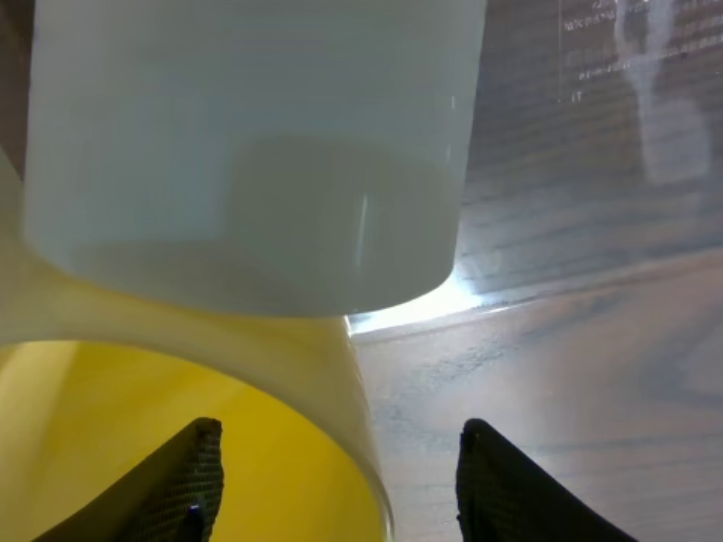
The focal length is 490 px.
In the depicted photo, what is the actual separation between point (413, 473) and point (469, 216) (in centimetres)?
11.1

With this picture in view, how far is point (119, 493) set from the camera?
0.06m

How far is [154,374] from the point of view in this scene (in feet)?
0.53

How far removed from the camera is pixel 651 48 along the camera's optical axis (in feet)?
0.40

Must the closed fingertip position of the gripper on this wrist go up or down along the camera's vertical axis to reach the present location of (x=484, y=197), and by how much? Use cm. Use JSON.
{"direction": "up", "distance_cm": 5.5}

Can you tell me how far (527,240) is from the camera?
145mm

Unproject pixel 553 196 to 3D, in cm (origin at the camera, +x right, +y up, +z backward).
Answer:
(5.3, 2.1, -13.9)

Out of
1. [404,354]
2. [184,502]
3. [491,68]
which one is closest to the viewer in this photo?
[184,502]

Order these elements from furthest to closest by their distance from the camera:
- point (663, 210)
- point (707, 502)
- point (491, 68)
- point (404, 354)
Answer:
point (707, 502)
point (404, 354)
point (663, 210)
point (491, 68)

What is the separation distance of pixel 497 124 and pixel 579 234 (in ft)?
0.14

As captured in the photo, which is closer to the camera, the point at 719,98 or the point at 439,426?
the point at 719,98

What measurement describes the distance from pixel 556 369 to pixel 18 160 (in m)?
0.18

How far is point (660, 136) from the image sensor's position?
13.2 cm

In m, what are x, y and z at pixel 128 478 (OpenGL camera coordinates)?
(-0.033, -0.029, -0.067)

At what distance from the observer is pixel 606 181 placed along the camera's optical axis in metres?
0.14

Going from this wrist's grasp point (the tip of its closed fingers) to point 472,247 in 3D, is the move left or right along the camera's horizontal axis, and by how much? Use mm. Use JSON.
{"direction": "right", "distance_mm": 39}

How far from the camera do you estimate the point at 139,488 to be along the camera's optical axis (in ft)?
0.21

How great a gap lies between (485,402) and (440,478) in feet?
0.14

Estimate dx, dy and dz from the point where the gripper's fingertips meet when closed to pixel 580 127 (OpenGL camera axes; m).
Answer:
(0.063, 0.072, -0.035)

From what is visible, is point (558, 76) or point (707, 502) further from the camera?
point (707, 502)

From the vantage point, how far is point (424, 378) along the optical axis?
0.17 m

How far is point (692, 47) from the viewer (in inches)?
4.79

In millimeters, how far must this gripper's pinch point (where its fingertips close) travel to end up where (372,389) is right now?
77

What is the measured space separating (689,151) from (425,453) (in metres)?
0.13

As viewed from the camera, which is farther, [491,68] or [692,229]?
[692,229]

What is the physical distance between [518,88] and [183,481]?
0.11m

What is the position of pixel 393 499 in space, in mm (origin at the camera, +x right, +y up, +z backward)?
(13, -95, -203)
